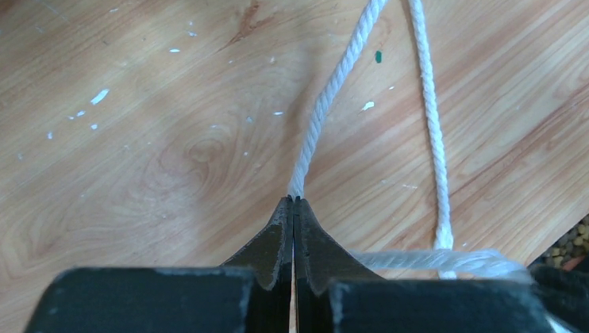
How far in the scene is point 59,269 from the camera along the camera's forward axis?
153mm

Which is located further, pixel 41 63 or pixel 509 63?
pixel 509 63

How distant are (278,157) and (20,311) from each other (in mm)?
134

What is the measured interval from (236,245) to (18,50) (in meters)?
0.126

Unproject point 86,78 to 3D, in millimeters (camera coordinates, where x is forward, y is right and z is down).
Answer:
(148, -90, -38)

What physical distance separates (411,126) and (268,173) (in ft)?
0.261

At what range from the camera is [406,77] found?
17.8 cm

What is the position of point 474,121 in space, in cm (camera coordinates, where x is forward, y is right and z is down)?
(18.8, 9.9, -2.5)

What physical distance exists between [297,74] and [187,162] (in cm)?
6.7

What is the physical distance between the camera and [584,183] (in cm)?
20.7

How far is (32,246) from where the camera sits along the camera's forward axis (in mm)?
150

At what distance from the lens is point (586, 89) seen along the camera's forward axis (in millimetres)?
201

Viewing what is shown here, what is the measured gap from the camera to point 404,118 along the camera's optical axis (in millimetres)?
179

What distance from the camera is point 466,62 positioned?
0.184 meters

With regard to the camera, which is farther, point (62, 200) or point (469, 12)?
point (469, 12)

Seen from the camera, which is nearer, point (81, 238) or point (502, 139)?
point (81, 238)

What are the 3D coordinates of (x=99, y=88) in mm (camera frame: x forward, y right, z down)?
(150, -85, -34)

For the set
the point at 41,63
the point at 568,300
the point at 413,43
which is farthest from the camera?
the point at 413,43

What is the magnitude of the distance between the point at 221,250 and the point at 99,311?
0.139 m

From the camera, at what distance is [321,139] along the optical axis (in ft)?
0.563

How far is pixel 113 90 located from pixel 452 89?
169mm

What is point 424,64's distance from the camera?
0.577 ft

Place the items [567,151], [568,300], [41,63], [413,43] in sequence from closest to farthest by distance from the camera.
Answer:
[568,300] < [41,63] < [413,43] < [567,151]
